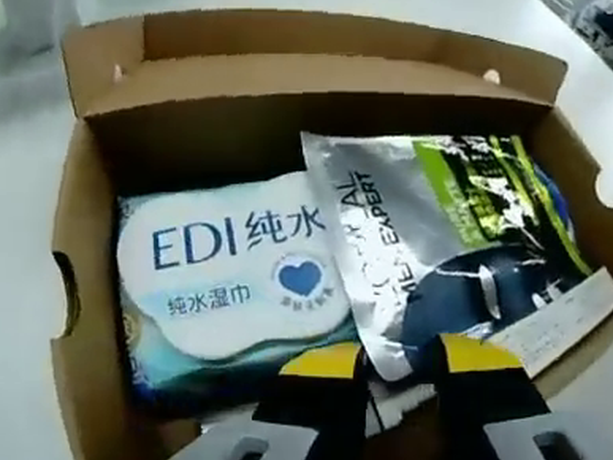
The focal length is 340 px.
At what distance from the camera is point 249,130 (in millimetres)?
152

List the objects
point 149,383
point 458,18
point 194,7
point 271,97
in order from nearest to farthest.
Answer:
1. point 149,383
2. point 271,97
3. point 194,7
4. point 458,18

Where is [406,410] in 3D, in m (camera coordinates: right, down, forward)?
(0.042, 0.088, 0.141)

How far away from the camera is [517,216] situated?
0.542 feet

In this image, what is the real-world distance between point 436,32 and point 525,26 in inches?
17.41

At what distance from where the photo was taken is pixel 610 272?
15.2 cm

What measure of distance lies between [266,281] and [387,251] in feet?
0.166

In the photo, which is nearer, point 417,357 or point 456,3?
point 417,357

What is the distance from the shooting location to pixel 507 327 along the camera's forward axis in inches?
5.07

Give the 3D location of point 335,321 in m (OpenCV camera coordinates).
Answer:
(0.010, 0.034, 0.124)

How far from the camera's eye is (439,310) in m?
0.126

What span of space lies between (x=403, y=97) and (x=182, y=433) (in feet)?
0.638

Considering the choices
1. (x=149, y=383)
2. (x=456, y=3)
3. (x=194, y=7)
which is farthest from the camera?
(x=456, y=3)

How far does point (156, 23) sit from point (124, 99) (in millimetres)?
135

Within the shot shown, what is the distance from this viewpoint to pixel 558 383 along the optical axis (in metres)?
0.100

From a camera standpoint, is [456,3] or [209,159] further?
[456,3]

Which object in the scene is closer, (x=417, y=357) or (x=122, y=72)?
(x=417, y=357)

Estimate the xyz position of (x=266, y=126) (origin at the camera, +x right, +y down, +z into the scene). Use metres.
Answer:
(-0.020, -0.047, 0.152)

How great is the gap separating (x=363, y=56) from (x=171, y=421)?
0.306 m

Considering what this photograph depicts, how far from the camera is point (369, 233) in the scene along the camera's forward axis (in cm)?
13.9

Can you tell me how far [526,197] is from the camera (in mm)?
174

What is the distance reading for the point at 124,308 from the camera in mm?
124

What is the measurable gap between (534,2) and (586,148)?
905 millimetres
